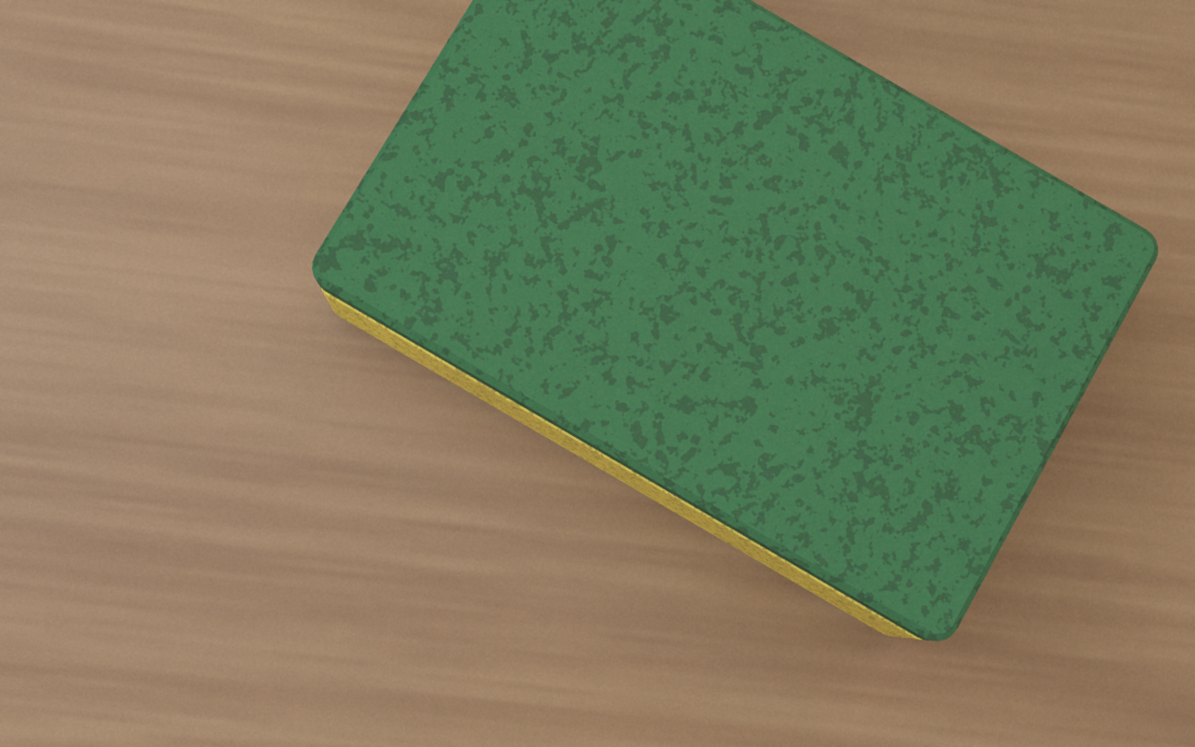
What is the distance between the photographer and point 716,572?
0.259 meters

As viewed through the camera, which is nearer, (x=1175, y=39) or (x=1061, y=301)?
(x=1061, y=301)

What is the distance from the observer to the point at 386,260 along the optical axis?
233 mm

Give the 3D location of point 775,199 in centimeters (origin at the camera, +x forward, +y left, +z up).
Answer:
(23.7, -2.4, 2.4)

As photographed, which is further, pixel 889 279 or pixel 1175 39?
pixel 1175 39

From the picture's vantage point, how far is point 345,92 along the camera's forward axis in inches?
10.43

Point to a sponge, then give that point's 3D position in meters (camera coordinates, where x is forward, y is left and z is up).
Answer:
(742,285), at (0.236, -0.020, 0.012)

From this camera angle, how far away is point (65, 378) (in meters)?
0.257

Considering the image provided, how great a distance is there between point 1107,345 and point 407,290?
9.6cm

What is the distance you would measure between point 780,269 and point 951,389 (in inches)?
1.12

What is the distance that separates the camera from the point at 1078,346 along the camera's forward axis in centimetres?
23.7

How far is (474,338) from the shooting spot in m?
0.233

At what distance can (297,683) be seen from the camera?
253mm

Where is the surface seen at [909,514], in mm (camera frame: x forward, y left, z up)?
(233, -42, -19)

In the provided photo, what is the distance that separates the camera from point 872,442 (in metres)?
0.234

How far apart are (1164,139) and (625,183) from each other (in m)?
0.093

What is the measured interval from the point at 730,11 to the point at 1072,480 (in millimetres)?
89
